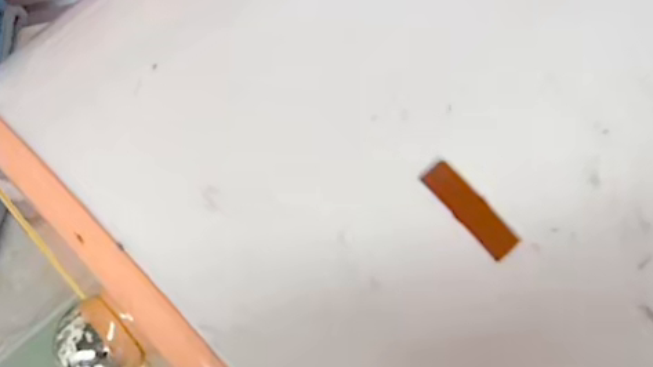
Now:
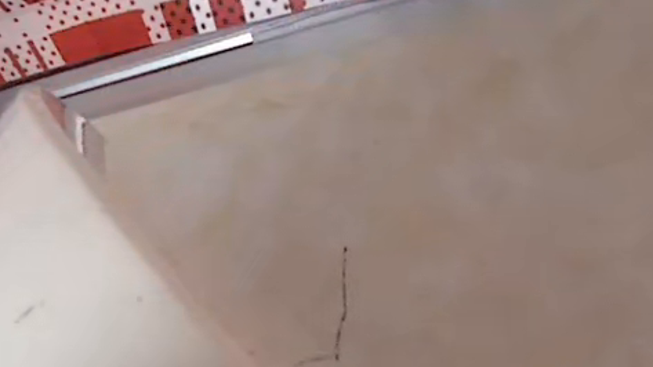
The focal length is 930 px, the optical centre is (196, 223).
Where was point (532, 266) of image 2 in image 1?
hidden
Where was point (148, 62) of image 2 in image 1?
out of view
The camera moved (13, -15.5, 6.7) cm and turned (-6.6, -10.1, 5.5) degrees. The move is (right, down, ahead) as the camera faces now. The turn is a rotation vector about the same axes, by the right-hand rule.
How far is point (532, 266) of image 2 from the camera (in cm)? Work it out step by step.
Same point in image 1: hidden, so can't triangulate
Estimated depth ≈ 36.1 cm
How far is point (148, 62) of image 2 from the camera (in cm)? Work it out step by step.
Same point in image 1: out of view, so can't triangulate
Estimated depth ≈ 53.1 cm
